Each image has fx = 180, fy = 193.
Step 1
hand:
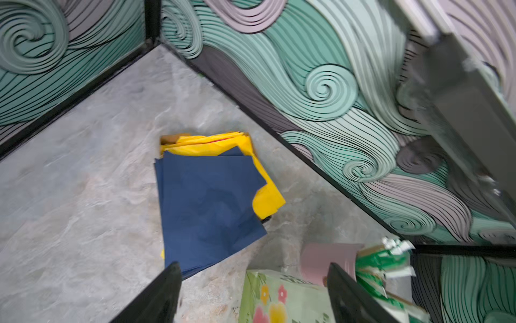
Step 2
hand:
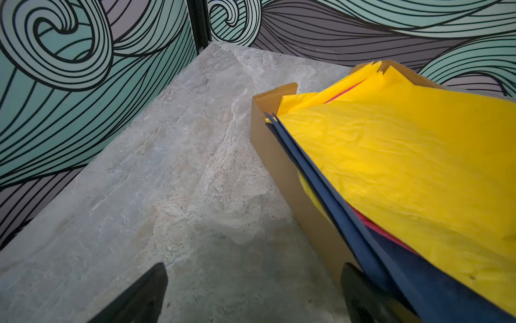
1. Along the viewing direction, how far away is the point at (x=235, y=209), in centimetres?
17.8 centimetres
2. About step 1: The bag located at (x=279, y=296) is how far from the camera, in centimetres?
28.1 centimetres
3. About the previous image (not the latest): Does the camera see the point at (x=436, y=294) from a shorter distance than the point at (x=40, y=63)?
No
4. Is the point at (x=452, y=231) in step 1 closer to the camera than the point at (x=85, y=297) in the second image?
No
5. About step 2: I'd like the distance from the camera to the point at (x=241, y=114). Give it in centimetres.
25.7 centimetres
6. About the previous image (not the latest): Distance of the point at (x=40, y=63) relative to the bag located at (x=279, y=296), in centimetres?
54.0 centimetres
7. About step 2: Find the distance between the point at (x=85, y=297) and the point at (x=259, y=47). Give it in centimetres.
45.9 centimetres
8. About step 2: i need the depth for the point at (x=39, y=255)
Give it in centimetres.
15.0 centimetres
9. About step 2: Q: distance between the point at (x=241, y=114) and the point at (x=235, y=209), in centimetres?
13.4 centimetres
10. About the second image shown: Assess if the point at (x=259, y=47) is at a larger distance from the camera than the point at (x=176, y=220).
Yes
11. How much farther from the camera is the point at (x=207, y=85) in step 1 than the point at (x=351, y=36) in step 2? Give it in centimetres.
16.9 centimetres
